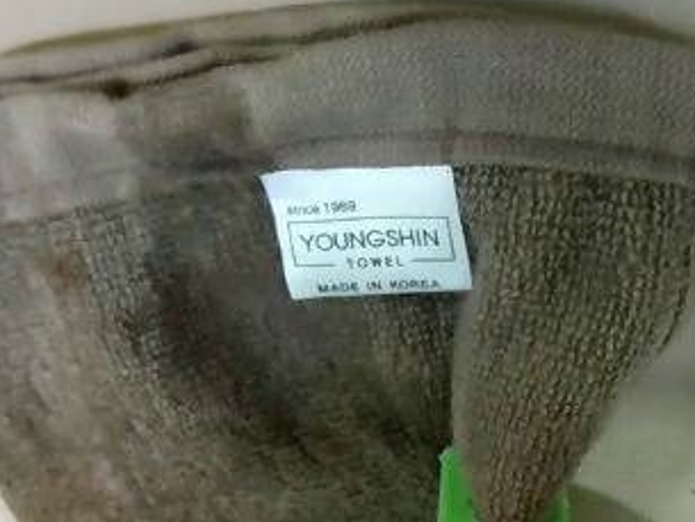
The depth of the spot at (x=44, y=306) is fourteen centimetres.
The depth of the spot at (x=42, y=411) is fifteen centimetres.
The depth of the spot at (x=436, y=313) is thirteen centimetres.
